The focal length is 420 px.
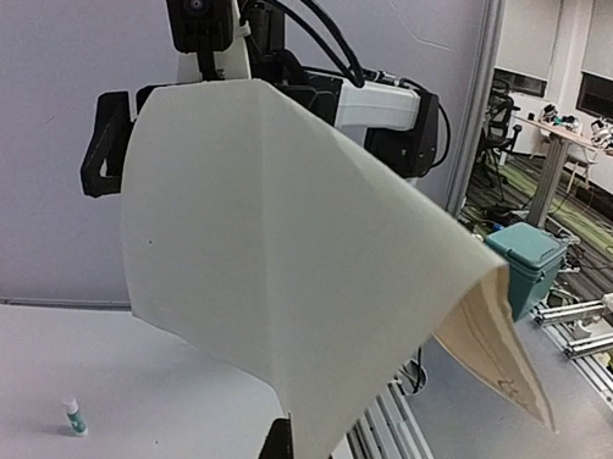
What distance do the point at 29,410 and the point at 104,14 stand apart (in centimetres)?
64.7

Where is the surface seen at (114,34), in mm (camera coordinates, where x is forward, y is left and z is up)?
(571, 309, 313)

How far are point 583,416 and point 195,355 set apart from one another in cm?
73.5

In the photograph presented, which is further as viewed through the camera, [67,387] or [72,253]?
[72,253]

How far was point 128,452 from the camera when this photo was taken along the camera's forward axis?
19.75 inches

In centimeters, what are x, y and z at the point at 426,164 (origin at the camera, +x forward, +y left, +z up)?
(57.2, -17.1, 9.2)

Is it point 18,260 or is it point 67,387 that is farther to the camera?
point 18,260

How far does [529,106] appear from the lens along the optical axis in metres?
4.731

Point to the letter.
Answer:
(285, 265)

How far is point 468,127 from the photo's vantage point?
2.601 feet

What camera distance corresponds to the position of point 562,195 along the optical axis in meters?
4.370

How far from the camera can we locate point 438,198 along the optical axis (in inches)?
34.53

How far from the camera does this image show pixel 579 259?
297.3 cm

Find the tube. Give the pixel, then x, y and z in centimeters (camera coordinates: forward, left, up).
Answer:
(72, 415), at (48.1, 32.6, -26.3)

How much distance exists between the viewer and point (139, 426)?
54.6cm

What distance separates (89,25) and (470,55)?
694 mm

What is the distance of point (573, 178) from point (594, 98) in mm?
1188

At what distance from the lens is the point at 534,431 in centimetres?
59.0

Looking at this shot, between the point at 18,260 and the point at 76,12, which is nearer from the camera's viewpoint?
the point at 76,12
